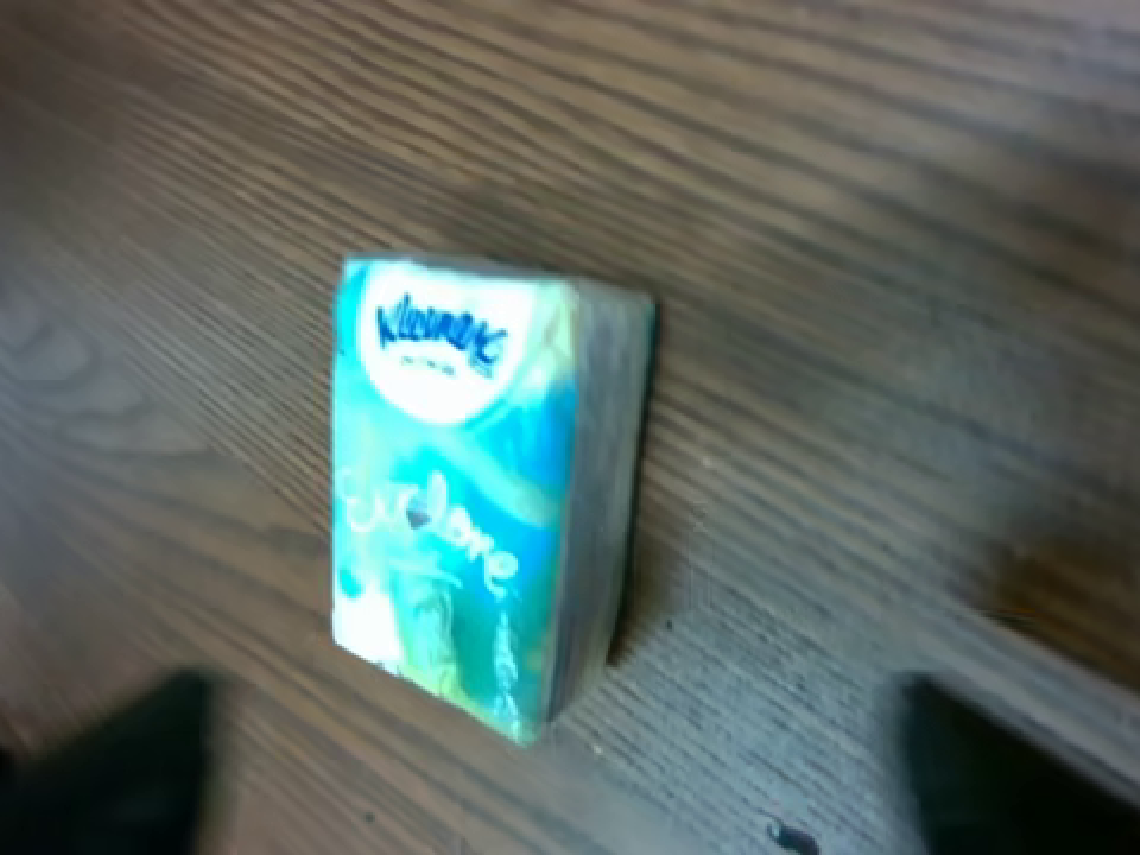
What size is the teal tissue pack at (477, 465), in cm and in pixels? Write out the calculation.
Real size ~ 7.4 cm
Endpoints: (449, 702), (501, 266)
Apparent size = sqrt((501 - 449)**2 + (702 - 266)**2) = 439 px
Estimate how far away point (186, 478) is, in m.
0.218
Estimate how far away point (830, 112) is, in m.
0.111
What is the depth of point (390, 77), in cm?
15.6
